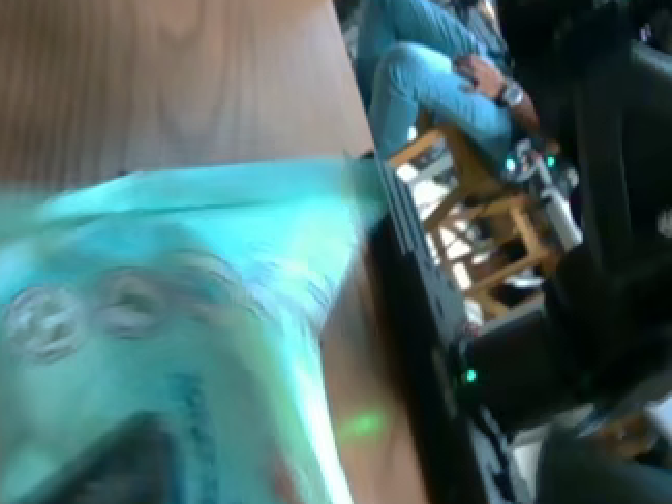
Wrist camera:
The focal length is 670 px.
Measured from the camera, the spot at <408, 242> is 45.2 cm away.
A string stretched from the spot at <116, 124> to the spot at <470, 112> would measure 149.3 cm.
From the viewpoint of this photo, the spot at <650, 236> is 19.8 cm away.
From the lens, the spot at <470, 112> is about 167.6 cm away.
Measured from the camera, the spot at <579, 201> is 19.9 cm away.
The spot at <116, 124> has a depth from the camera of 27.9 cm.
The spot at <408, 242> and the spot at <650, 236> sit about 25.8 cm from each other.
